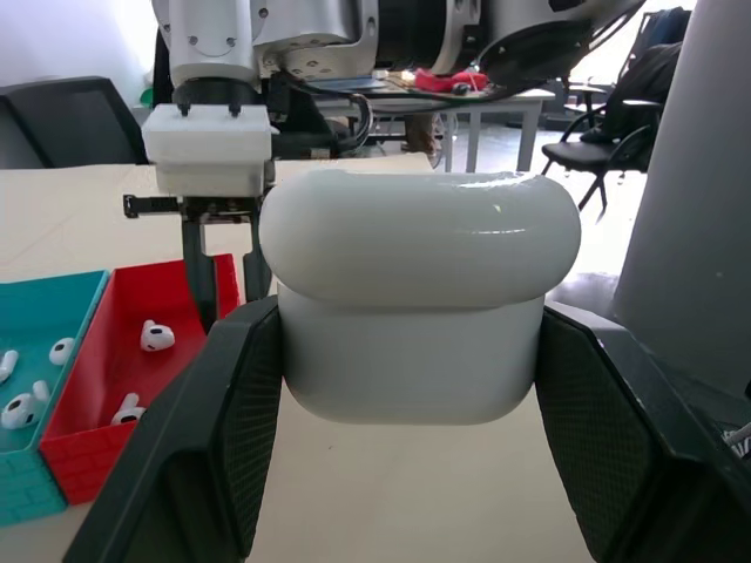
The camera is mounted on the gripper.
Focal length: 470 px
To fit around the case, the fingers should spread 4.9 cm.
